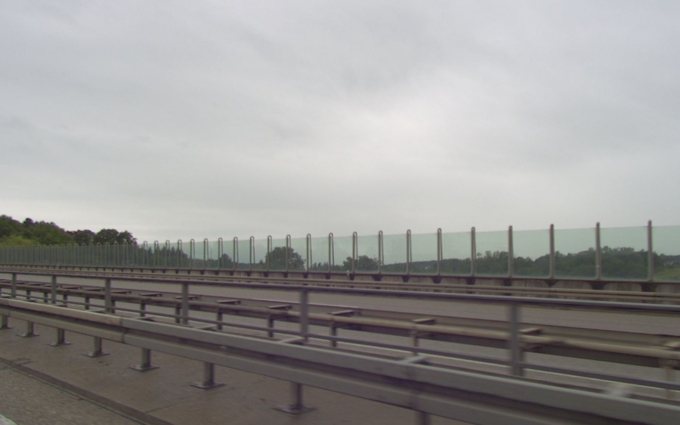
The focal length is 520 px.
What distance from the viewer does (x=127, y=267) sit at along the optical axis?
51079 mm

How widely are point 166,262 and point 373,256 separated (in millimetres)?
23593

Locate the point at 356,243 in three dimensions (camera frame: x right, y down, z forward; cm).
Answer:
(104, 192, 3200)

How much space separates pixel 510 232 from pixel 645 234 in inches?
229

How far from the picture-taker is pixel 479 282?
2611cm

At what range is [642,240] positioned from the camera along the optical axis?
21.7 m

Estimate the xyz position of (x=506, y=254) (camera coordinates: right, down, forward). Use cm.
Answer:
(822, 204, 2542)

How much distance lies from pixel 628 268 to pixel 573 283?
2.30 metres

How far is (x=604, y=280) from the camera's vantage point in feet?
73.9

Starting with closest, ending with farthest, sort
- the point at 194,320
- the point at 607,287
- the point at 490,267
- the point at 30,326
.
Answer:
the point at 30,326 < the point at 194,320 < the point at 607,287 < the point at 490,267

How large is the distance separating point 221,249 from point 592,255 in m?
27.6

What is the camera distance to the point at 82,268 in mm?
57912

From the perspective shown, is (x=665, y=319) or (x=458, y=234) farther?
(x=458, y=234)

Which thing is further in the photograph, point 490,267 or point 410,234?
point 410,234

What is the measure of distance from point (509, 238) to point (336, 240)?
11.4 meters

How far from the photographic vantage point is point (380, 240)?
30688mm

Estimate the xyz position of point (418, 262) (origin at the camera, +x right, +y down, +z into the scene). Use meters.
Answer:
(4.39, 2.74, 28.86)

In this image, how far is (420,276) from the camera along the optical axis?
28.5 meters

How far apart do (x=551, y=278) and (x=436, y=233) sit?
6.48m

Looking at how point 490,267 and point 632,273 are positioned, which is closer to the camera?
point 632,273

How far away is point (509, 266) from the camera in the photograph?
25.2 m

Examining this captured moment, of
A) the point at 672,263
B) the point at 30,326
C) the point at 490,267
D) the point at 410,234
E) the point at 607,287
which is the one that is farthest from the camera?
the point at 410,234

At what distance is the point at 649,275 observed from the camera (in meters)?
21.3
